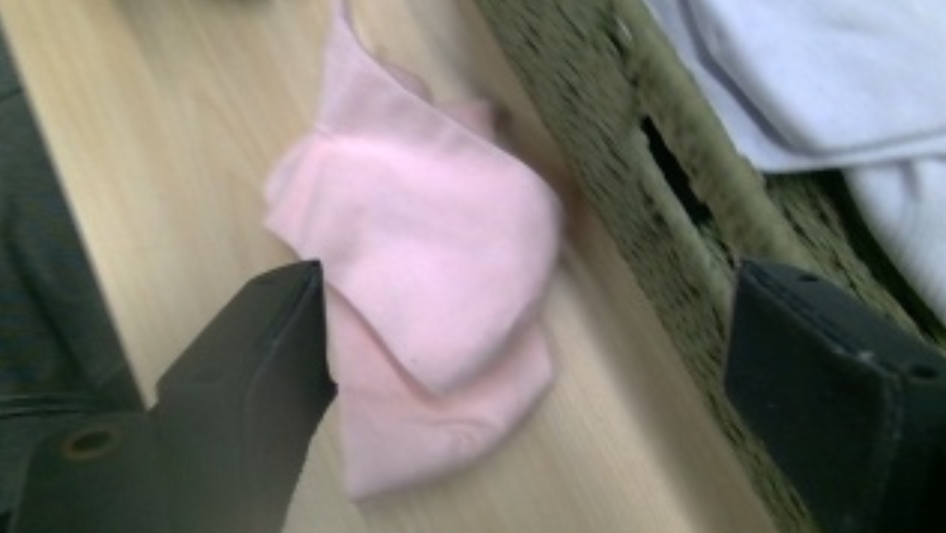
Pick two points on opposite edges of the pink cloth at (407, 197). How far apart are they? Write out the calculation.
True span ≈ 17.0 cm
Endpoints: (364, 53), (485, 451)
Apparent span = √((485 − 364)² + (451 − 53)²) = 416 px
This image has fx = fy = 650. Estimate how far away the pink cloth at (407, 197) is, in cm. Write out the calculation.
Depth = focal length × true span / apparent span = 650 × 17.0 / 416 = 26.6 cm
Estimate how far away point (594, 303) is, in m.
0.247
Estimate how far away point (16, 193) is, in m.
0.374
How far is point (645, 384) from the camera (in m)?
0.239
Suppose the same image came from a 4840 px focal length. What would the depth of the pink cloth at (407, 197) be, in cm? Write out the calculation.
Depth = focal length × true span / apparent span = 4840 × 17.0 / 416 = 197.8 cm
